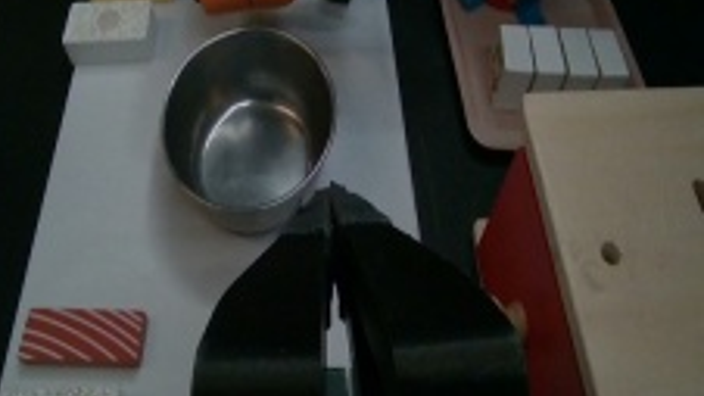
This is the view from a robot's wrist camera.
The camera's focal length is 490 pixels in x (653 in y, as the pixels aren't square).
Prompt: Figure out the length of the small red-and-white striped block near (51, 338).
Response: about 74 mm

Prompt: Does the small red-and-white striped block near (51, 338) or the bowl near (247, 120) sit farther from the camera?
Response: the bowl

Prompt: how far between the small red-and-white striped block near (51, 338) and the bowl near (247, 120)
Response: about 173 mm

